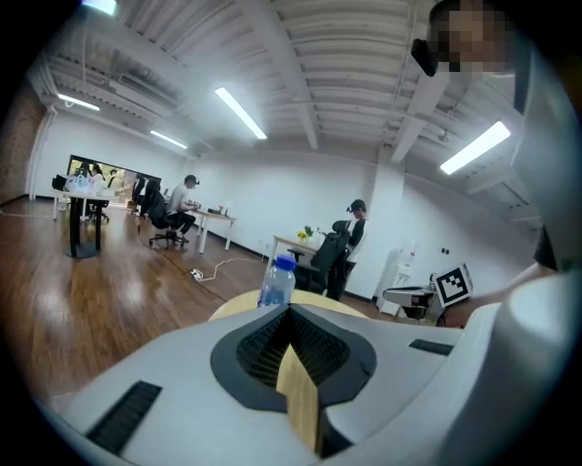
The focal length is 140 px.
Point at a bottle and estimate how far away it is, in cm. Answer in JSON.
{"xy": [277, 281], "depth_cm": 25.5}
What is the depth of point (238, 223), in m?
3.398
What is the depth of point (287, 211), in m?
2.944
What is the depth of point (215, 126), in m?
2.872
